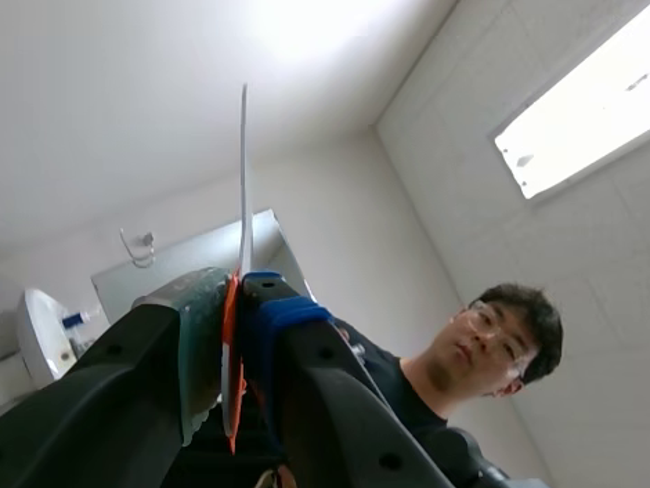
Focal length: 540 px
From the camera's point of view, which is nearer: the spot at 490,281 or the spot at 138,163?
spot at 138,163

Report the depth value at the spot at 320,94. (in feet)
6.9

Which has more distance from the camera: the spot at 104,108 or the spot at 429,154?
spot at 429,154

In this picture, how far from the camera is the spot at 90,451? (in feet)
0.2

